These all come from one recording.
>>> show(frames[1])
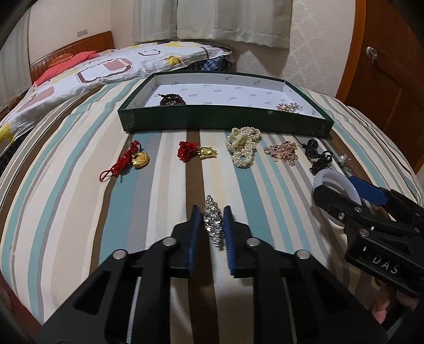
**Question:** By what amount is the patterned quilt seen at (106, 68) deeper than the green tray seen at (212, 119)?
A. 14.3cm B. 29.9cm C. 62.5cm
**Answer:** B

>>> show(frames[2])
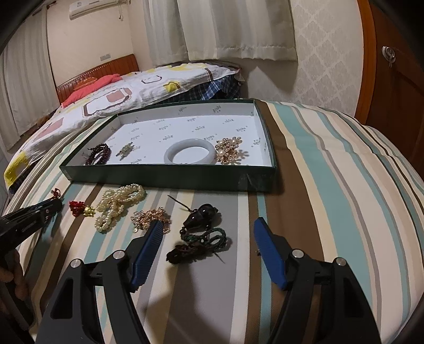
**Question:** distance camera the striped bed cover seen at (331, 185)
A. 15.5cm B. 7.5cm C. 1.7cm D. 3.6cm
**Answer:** A

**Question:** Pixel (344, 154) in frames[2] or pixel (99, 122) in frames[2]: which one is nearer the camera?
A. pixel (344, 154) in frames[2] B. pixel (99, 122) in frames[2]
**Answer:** A

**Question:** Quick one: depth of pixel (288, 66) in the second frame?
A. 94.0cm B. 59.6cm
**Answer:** B

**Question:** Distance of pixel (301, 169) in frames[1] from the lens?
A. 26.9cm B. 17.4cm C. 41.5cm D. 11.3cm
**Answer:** B

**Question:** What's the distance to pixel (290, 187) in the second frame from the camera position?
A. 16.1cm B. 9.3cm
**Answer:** A

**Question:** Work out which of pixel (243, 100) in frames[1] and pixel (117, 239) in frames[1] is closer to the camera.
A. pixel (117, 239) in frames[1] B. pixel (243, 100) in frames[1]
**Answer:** A

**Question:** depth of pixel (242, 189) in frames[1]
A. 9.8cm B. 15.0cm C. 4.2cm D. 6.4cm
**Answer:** B

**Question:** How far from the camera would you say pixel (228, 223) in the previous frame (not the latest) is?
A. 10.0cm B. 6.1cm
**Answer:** A

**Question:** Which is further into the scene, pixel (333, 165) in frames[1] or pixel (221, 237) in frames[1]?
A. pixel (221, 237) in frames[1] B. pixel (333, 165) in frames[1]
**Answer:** B

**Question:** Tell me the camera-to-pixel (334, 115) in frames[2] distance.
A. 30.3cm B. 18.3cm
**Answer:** A

